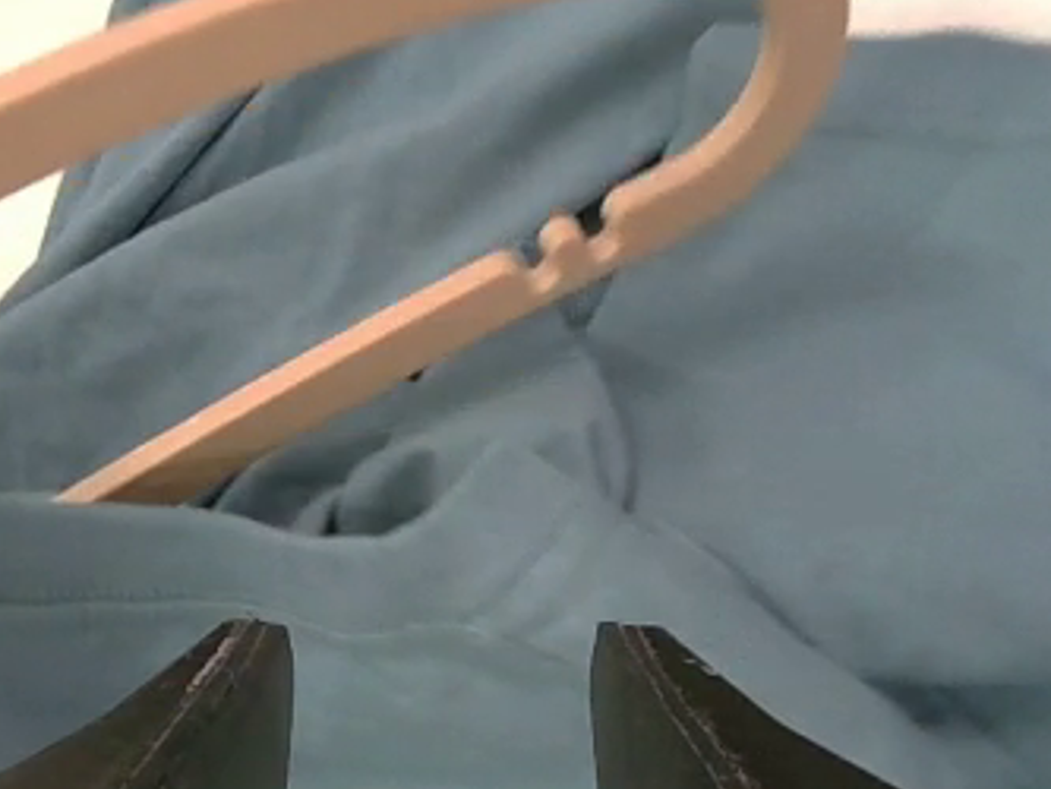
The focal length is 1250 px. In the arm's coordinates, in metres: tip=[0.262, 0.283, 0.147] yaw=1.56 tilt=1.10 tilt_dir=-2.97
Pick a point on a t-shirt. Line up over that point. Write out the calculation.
T-shirt: pixel (1027, 443)
Where the gripper would land: (668, 696)
Offset right in the picture: about 0.082 m
Offset up in the picture: about 0.054 m
Picture right, in the arm's axes = (cos(yaw), sin(yaw)) = (cos(1.56), sin(1.56)) = (0.011, 1.000)
Picture up, in the arm's axes = (-sin(yaw), cos(yaw)) = (-1.000, 0.011)
Move = offset right * picture right + offset up * picture up = 0.082 * (0.011, 1.000) + 0.054 * (-1.000, 0.011) = (-0.053, 0.083) m
New position = tip + move = (0.262, 0.283) + (-0.053, 0.083) = (0.209, 0.366) m
Distance to move = sqrt((-0.053)^2 + 0.083^2) = 0.098 m
Lined up to begin with (within 0.02 m)? 0.098 >= 0.02, so no
